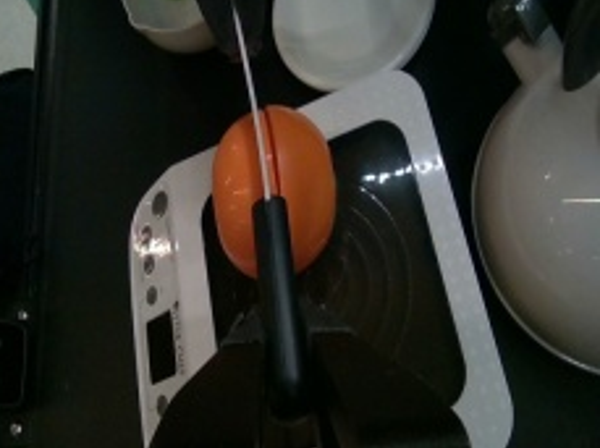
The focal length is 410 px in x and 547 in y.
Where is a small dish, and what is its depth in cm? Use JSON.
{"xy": [341, 17], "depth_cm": 26.1}
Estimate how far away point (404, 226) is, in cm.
19.9
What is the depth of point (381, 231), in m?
0.20
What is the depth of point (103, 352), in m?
0.27
